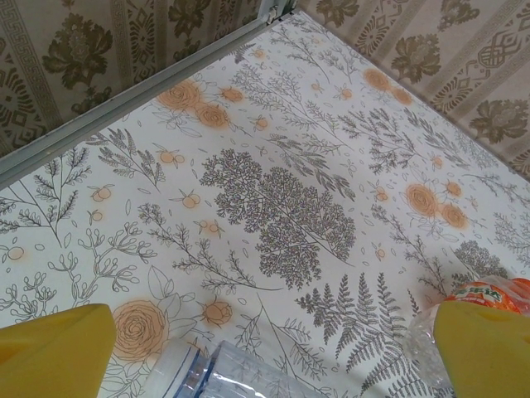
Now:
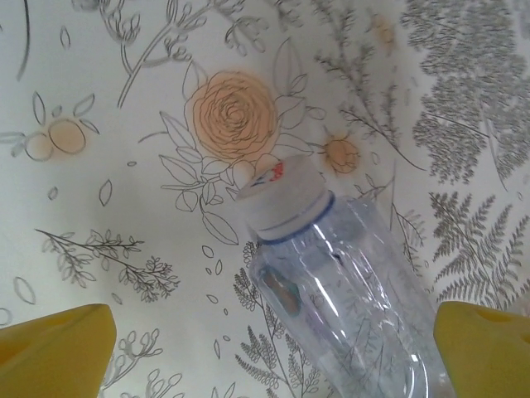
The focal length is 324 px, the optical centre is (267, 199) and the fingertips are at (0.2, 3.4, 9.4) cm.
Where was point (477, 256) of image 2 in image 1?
[359, 321]
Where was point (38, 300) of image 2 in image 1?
out of view
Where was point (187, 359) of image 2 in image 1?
out of view
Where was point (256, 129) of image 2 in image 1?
[152, 329]
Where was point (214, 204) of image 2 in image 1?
[142, 393]
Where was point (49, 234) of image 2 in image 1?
out of view
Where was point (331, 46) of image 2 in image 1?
[181, 254]
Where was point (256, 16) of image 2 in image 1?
[126, 266]
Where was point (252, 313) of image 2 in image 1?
out of view
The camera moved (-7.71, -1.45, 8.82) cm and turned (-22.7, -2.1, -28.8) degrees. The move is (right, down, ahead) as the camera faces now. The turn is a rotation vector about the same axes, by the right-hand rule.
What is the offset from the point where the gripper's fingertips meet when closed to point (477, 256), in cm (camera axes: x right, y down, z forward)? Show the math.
In image 1: (359, 321)
Lens distortion: small
Without the rotation = (359, 321) rotated by (22.7, 2.1, 28.8) degrees = (328, 222)
Shift in x = 328 - 477 = -149 px
Pixels from centre = 328 - 267 = 61 px
Depth = (focal length * move right - pixels from centre * move ahead) / shift = (324 * (-7.71) - 61 * 8.82) / (-149) = (-2498.04 - 538.02) / (-149) = -3036.06 / (-149) = 20.4 cm
Right of the camera: about 13.4 cm
Down from the camera: about 3.6 cm
From the fingertips = (right, down, depth) - fingertips = (13.4, 3.6, 20.4) - (0.2, 3.4, 9.4) = (13.2, 0.2, 11.0) cm
Between the fingers? no
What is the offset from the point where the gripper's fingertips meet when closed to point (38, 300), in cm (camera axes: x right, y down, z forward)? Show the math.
In image 1: out of view, so can't triangulate
Depth by eye: about 12.0 cm
Right of the camera = (x - centre x) * depth / focal length = (38 - 267) * 12.0 / 324 = -8.5 cm
Down from the camera = (y - centre y) * depth / focal length = (300 - 199) * 12.0 / 324 = 3.7 cm
From the fingertips = (right, down, depth) - fingertips = (-8.5, 3.7, 12.0) - (0.2, 3.4, 9.4) = (-8.7, 0.3, 2.6) cm
Between the fingers? no
